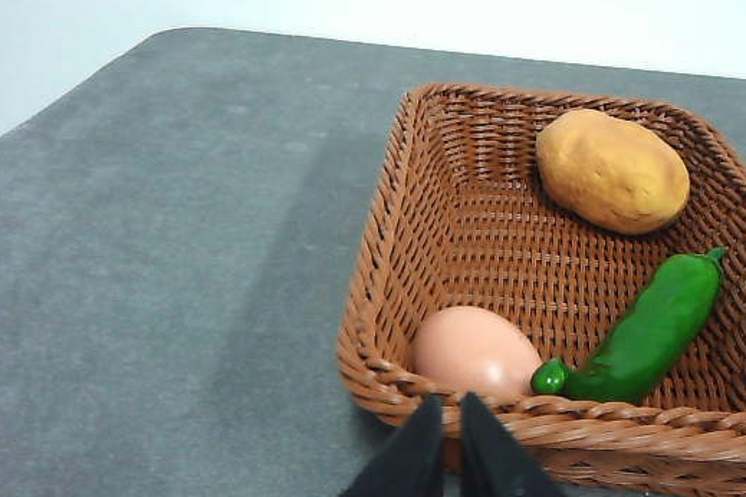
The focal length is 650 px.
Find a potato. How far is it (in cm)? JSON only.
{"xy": [613, 171], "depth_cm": 35.9}
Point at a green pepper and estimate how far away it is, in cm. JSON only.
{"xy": [647, 331], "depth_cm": 27.6}
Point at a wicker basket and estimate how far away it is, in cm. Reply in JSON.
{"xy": [413, 220], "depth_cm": 31.6}
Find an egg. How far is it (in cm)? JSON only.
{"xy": [475, 352], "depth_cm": 24.2}
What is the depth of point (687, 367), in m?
0.299
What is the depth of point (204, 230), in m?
0.374
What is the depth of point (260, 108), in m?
0.531
